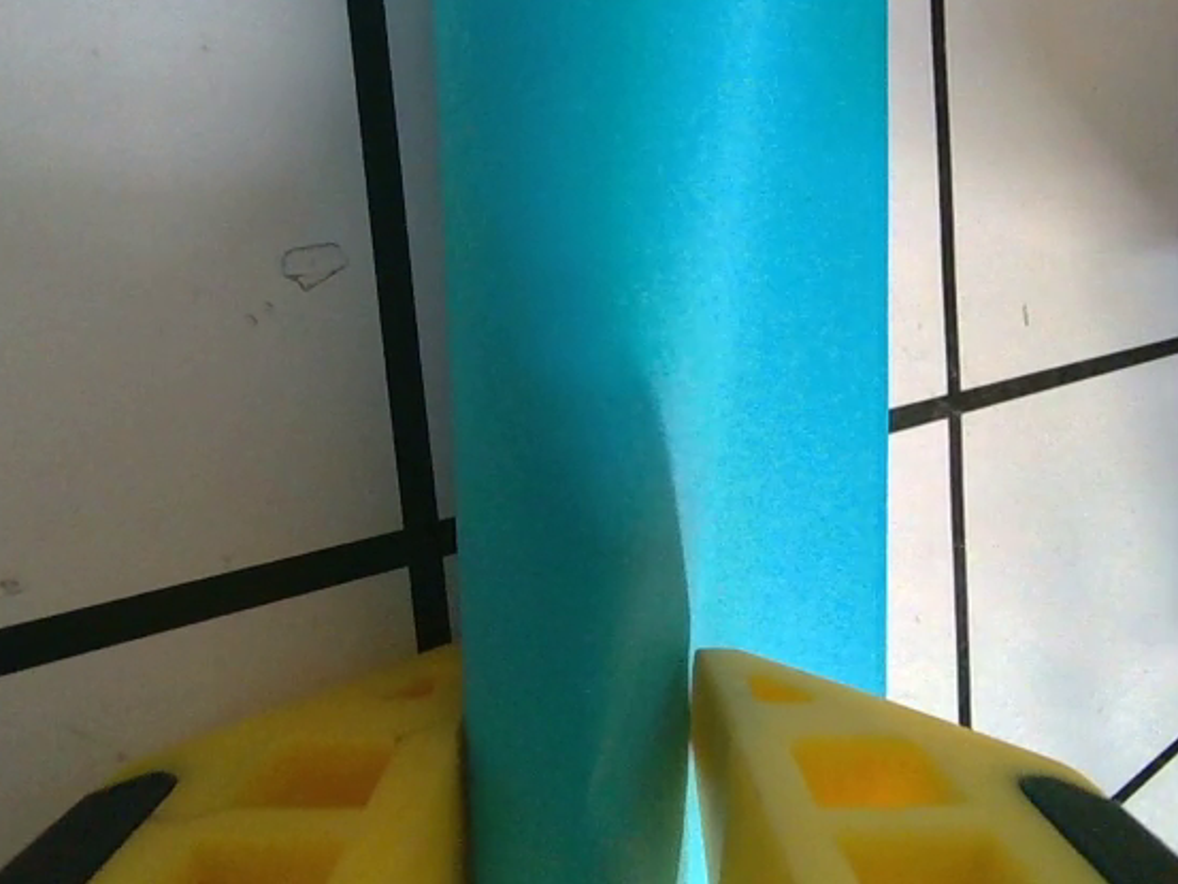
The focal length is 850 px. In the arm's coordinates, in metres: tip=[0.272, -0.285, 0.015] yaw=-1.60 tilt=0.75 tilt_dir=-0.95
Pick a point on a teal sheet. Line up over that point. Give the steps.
Teal sheet: pixel (608, 218)
Where the gripper would land: (590, 688)
Offset right in the picture ≈ -0.001 m
Offset up in the picture ≈ 0.051 m
Picture right, in the arm's axes = (cos(yaw), sin(yaw)) = (cos(-1.60), sin(-1.60)) = (-0.029, -1.000)
Picture up, in the arm's axes = (-sin(yaw), cos(yaw)) = (1.000, -0.029)
Move = offset right × picture right + offset up × picture up = -0.001 × (-0.029, -1.000) + 0.051 × (1.000, -0.029) = (0.051, 0.000) m
Target = tip + move = (0.272, -0.285) + (0.051, 0.000) = (0.323, -0.285) m
Distance to move = √(0.051² + 0.000²) = 0.051 m
Lined up before moving (within 0.02 m)? 0.051 ≥ 0.02, so no
